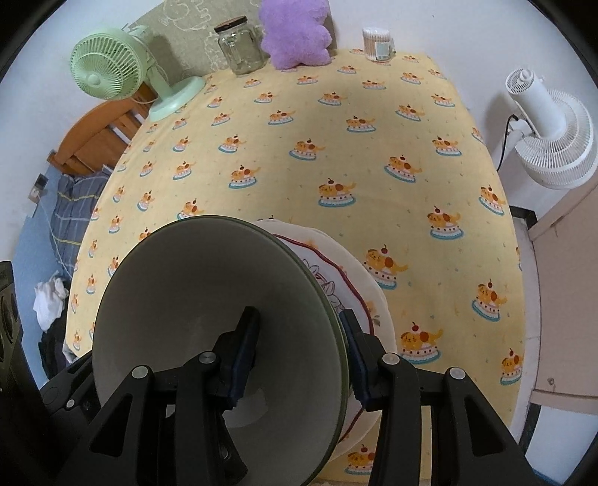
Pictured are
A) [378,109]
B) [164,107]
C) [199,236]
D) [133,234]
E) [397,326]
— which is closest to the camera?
[199,236]

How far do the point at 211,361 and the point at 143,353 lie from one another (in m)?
0.07

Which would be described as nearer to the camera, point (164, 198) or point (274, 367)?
point (274, 367)

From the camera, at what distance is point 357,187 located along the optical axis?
22.4cm

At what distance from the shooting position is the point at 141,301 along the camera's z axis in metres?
0.10

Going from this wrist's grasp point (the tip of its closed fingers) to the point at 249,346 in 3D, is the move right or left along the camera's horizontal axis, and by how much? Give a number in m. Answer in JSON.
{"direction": "left", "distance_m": 0.021}

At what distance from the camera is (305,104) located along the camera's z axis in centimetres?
29.1

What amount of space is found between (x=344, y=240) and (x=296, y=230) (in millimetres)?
54

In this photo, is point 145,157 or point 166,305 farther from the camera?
point 145,157

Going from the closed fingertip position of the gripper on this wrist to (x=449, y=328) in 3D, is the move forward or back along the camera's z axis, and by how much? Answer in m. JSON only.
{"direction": "forward", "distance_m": 0.031}

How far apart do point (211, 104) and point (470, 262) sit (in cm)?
48.7

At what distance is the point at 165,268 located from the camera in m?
0.10

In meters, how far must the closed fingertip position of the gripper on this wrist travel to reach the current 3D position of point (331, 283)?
0.03

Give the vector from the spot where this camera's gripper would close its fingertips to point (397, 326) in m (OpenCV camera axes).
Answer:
(0.082, 0.022, 0.044)

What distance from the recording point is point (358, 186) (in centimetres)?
22.4

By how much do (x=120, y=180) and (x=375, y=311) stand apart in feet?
1.67

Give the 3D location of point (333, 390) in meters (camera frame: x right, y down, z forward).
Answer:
(0.011, 0.041, 0.061)

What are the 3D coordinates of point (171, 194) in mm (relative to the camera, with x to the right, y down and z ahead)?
(-180, -88, 288)

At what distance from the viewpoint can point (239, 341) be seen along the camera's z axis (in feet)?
0.28

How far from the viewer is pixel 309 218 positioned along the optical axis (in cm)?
22.4

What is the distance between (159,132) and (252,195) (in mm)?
336

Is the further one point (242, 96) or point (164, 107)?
point (164, 107)

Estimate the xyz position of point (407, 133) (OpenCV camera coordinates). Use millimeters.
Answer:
(139, -155, 236)

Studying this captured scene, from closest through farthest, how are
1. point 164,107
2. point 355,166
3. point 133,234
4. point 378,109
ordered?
point 355,166 → point 378,109 → point 133,234 → point 164,107

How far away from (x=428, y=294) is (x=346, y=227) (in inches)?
3.85

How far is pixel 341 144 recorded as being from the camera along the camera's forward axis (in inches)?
9.78

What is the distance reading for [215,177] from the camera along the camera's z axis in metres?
0.28
